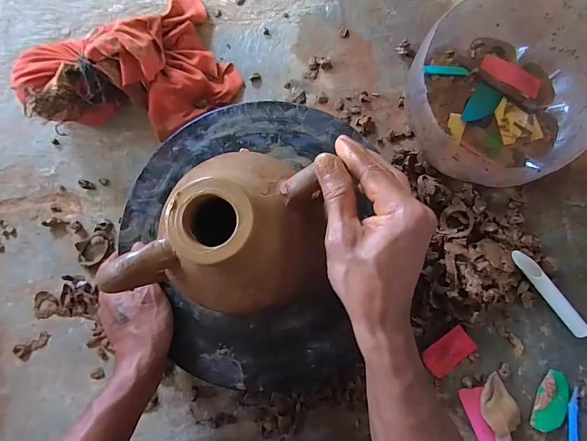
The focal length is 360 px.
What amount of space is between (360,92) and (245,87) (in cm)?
17.6

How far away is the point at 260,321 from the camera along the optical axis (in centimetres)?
43.3

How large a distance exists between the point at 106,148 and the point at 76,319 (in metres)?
0.25

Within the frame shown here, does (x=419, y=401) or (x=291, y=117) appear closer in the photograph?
(x=419, y=401)

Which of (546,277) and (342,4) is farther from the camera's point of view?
(342,4)

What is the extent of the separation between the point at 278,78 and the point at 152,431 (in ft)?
1.73

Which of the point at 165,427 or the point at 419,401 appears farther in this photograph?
the point at 165,427

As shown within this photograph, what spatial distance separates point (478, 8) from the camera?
1.482 ft

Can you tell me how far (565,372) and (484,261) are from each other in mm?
201

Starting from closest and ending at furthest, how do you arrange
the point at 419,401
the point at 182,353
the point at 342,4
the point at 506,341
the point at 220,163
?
the point at 419,401 → the point at 220,163 → the point at 182,353 → the point at 506,341 → the point at 342,4

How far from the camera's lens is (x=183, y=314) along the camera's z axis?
438 millimetres

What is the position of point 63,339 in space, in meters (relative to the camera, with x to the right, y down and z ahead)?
(-0.309, 0.162, 0.543)

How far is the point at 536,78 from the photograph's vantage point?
495 mm

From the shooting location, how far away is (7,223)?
56.6 cm

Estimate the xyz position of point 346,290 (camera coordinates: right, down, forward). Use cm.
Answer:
(4.0, 5.0, 25.7)

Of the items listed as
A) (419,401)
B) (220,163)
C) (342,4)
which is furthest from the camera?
(342,4)

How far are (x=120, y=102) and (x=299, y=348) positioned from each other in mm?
433

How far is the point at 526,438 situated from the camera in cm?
46.2

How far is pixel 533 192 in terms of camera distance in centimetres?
50.0

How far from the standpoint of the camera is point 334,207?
260mm

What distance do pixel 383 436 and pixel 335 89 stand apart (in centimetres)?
45.8

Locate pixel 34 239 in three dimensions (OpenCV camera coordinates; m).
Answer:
(-0.359, 0.025, 0.561)

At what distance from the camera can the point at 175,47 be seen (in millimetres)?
546
